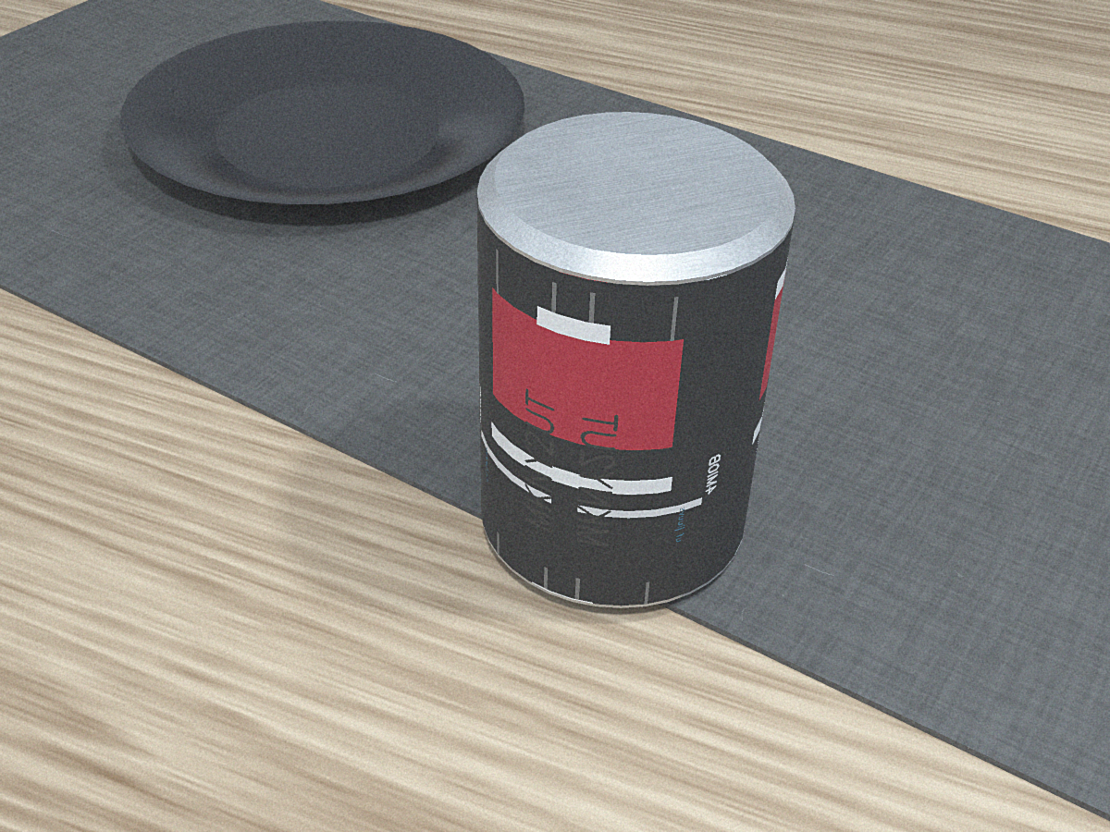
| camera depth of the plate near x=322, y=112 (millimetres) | 559 |
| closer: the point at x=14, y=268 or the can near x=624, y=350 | can near x=624, y=350 |
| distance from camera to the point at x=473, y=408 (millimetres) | 418 |
